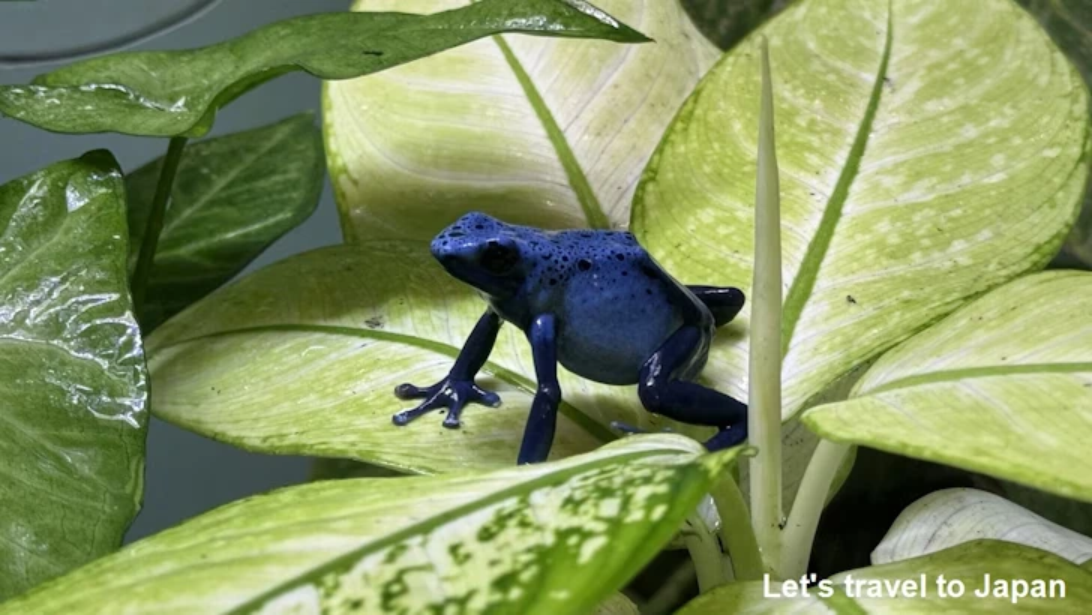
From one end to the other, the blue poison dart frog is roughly 0.04 m.
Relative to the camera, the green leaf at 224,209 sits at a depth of 0.22 m.
